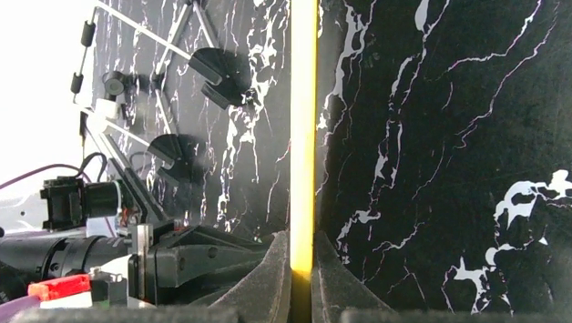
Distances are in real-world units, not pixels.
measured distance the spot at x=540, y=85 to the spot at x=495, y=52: 0.030 metres
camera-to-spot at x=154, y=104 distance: 0.595 metres
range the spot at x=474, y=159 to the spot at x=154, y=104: 0.489 metres
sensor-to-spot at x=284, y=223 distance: 0.355 metres
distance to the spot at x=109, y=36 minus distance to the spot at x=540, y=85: 0.569 metres
